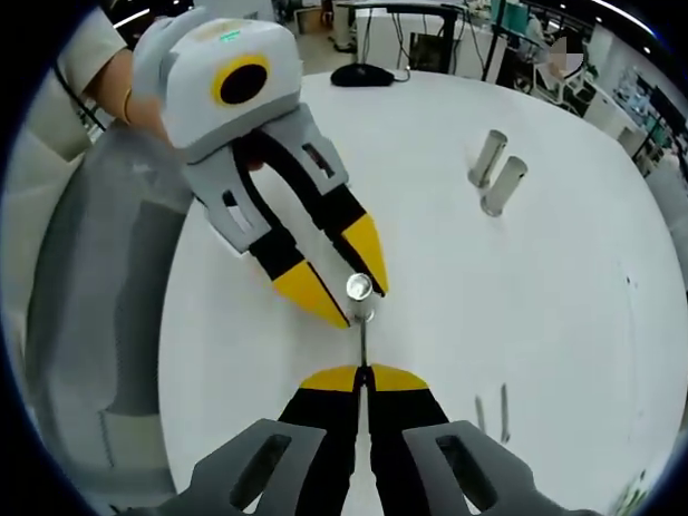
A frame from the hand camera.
Query: Which is farther away in this picture, point (427, 146) or point (327, 186)?
Result: point (427, 146)
Query: camera to point (433, 314) distance pls
Result: approximately 165 mm
Query: Which one is less deep in the scene, point (523, 181) or point (344, 376)?
Result: point (344, 376)
Query: Any idea how far point (433, 314) is from point (327, 186)?
Result: approximately 118 mm
Query: Compute the depth of point (302, 362) in camera coordinates.
Result: approximately 159 mm
Query: Estimate the real-world distance between point (523, 181) and point (344, 376).
Result: approximately 289 mm
Query: i need the depth for point (541, 270)
Result: approximately 168 mm
Query: Could you work out the distance between point (541, 270) and point (427, 146)?
Result: approximately 187 mm
